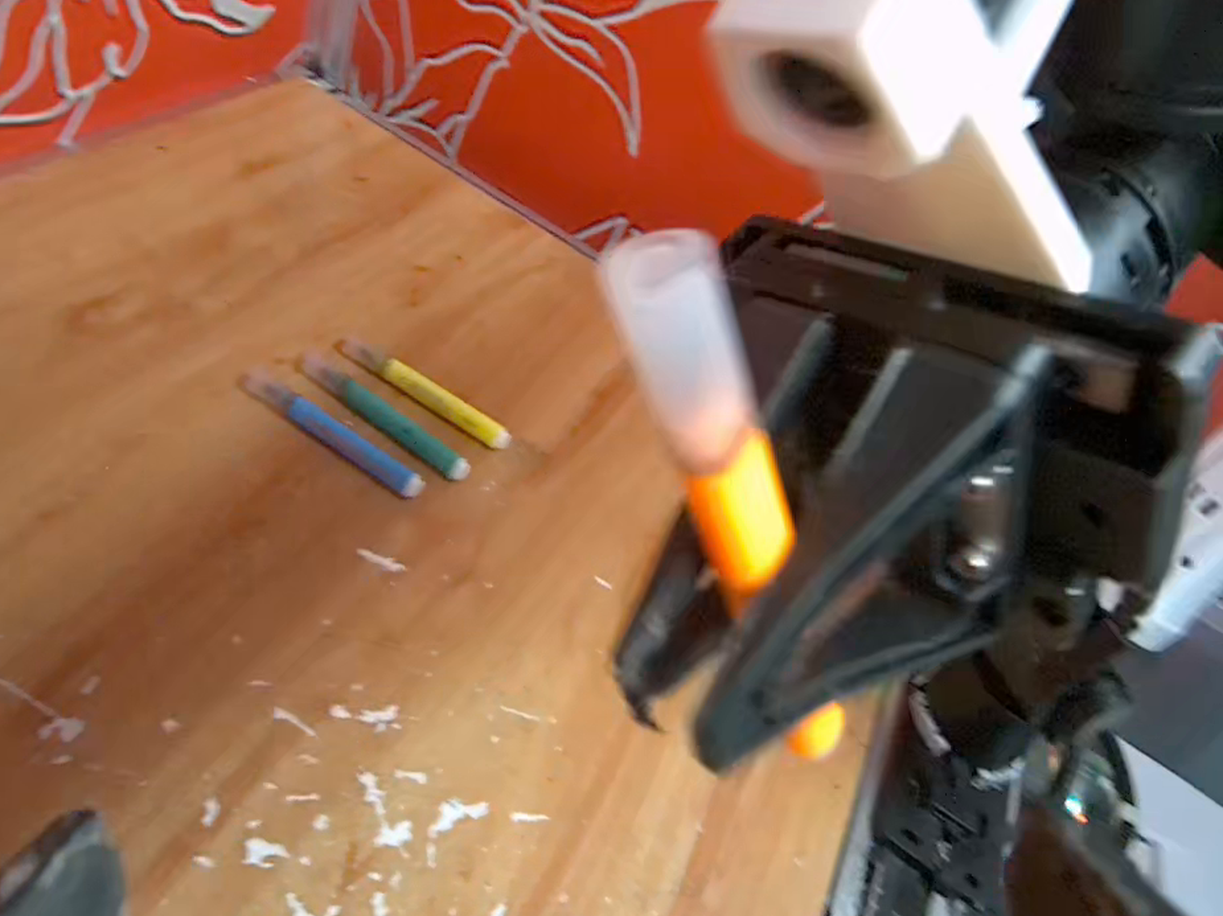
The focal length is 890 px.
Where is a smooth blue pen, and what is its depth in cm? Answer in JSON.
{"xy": [364, 455], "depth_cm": 56.8}
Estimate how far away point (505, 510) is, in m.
0.582
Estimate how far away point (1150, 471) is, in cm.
16.1
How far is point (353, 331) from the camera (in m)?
0.660
